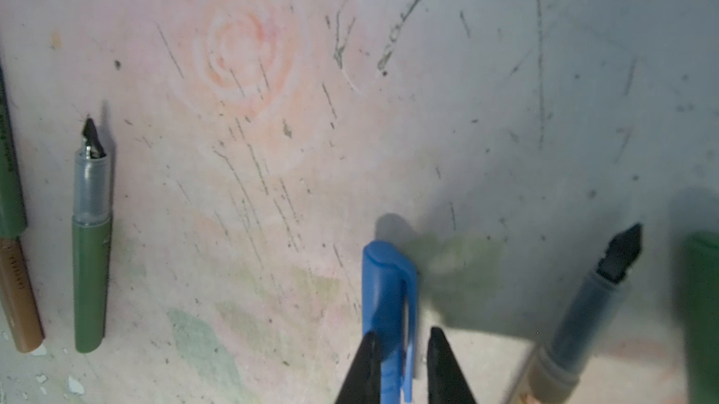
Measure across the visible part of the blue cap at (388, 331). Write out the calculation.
Physical span ≈ 1.7 cm
Endpoints: (363, 331), (415, 331)
Span in pixels = 415 − 363 = 52 px
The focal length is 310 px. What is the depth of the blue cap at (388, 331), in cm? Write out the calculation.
Distance from the camera = focal length × physical span ÷ span in pixels = 310 × 1.7 ÷ 52 = 10.1 cm
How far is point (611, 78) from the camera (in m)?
0.074
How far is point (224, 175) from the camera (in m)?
0.116
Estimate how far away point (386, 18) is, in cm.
8.6
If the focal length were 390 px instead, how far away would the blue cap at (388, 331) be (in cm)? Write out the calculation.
Distance from the camera = focal length × physical span ÷ span in pixels = 390 × 1.7 ÷ 52 = 12.8 cm
